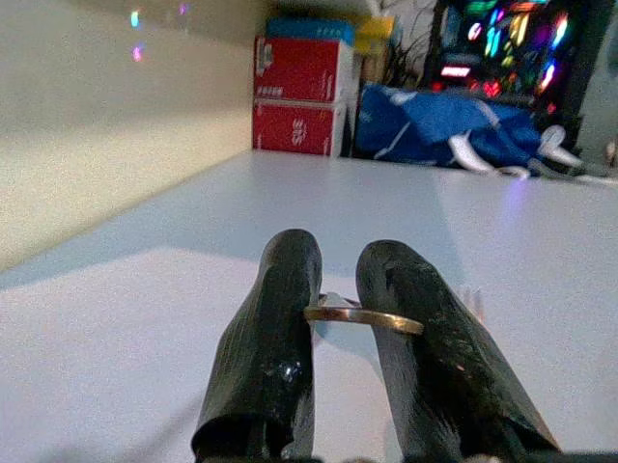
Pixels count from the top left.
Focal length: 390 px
(1) Estimate the distance that separates the spot at pixel [171, 382] and the spot at pixel [162, 302]. Give it in centimetres. Tell me briefly.
Solution: approx 7.4 cm
(2) I want the one farther from the camera, the spot at pixel [543, 128] or the spot at pixel [171, 382]. Tell me briefly.
Solution: The spot at pixel [543, 128] is further away.
(3) I'd like the distance from the camera to the spot at pixel [594, 412]. Give it in centimetres. Tell me briefly.
Solution: I'd estimate 18.0 cm.
